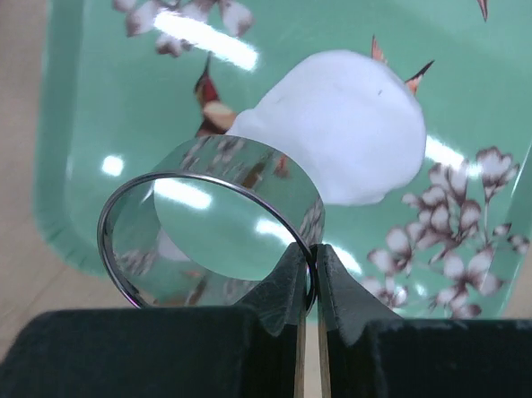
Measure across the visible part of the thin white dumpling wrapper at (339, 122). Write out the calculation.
True size ≈ 10.4 cm
Endpoints: (280, 80), (414, 176)
Size in the image = sqrt((414 - 280)^2 + (176 - 80)^2) = 165 px
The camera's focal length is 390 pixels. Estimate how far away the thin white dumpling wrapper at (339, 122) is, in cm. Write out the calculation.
Distance from the camera = focal length * true size / size in the image = 390 * 10.4 / 165 = 24.6 cm
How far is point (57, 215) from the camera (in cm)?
25.3
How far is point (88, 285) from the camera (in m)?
0.270
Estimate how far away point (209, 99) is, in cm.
24.6
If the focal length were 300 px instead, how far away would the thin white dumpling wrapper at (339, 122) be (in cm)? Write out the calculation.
Distance from the camera = focal length * true size / size in the image = 300 * 10.4 / 165 = 18.9 cm
